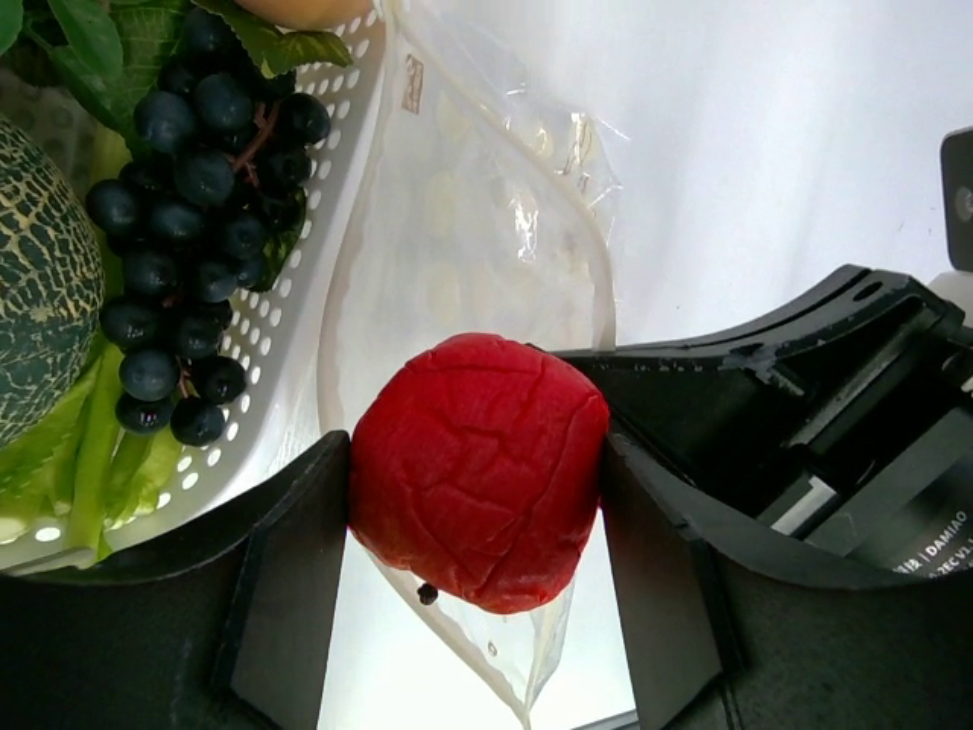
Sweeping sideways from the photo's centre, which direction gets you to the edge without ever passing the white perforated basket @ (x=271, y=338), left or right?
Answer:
Right
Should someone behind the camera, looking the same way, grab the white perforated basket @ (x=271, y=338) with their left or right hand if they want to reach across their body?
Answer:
Right
